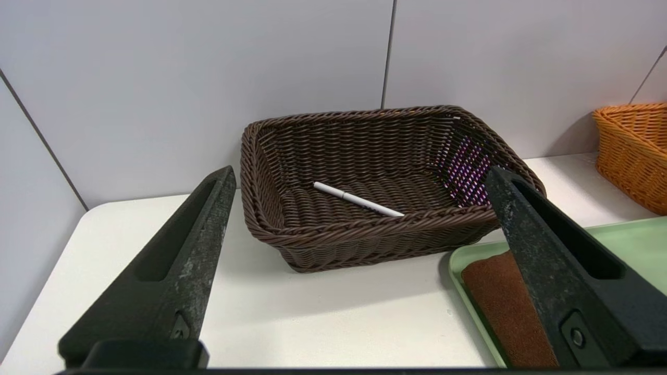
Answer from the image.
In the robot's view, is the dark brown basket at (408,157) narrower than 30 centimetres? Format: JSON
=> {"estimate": true}
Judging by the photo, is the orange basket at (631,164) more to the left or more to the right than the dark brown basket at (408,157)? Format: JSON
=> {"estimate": "right"}
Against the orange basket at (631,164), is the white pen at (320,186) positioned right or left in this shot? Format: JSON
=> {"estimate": "left"}
